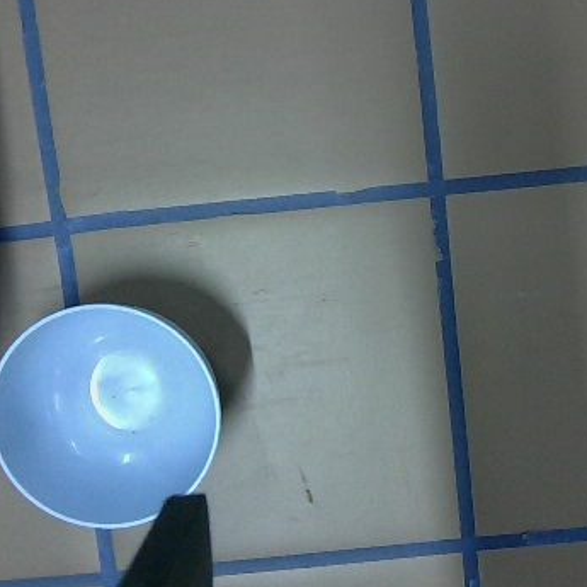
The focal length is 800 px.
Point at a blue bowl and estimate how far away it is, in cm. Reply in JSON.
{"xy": [104, 407], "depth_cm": 51.9}
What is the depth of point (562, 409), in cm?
53.5
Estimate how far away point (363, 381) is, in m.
0.535
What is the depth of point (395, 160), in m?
0.509
